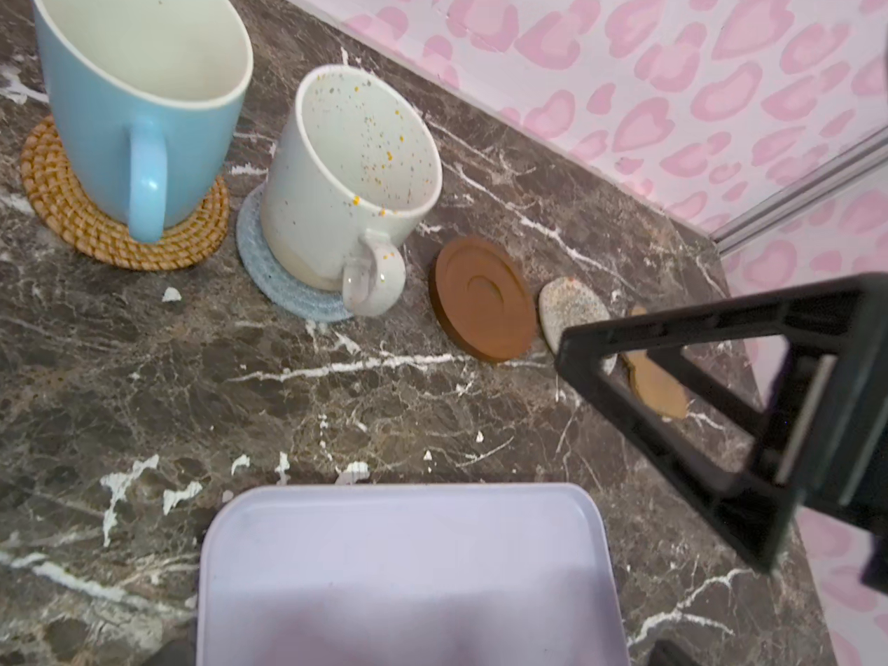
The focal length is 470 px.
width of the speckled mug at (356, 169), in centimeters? 8.4
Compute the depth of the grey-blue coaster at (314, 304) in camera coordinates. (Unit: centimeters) 32.0
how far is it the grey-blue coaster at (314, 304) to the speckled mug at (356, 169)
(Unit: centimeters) 9.1
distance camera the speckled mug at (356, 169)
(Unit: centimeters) 32.1
